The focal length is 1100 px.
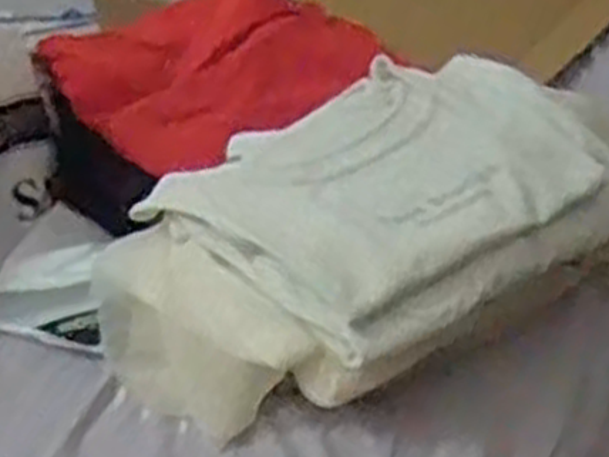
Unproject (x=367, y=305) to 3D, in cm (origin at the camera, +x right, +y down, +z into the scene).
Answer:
(3.9, 4.8, 68.3)

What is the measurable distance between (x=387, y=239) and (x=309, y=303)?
0.239 feet

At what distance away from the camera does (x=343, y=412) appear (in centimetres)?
71.2

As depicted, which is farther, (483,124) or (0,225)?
(0,225)

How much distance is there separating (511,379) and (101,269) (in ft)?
1.05

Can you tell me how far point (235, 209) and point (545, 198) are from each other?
220 mm

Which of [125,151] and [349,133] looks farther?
[125,151]

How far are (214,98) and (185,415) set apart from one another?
0.41 m

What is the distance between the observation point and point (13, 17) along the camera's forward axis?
5.153 feet

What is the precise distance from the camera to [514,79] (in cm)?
88.5

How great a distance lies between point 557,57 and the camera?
1.47 m

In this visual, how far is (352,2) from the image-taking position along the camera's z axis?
156.7 cm

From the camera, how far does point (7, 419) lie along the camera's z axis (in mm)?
766

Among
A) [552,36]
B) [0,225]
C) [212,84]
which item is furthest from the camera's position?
[552,36]

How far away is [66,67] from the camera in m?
1.05

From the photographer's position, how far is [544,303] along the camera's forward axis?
81.2cm

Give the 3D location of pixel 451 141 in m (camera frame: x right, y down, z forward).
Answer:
(0.107, -0.063, 0.797)

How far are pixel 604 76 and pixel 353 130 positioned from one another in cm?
37.3

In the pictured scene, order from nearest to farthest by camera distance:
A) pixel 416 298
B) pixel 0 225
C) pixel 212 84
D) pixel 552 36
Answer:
pixel 416 298 < pixel 0 225 < pixel 212 84 < pixel 552 36

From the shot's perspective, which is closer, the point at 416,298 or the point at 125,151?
the point at 416,298

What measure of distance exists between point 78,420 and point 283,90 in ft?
1.37

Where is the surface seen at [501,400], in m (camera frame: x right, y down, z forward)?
(0.137, 0.119, 0.761)

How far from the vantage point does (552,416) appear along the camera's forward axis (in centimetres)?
77.1
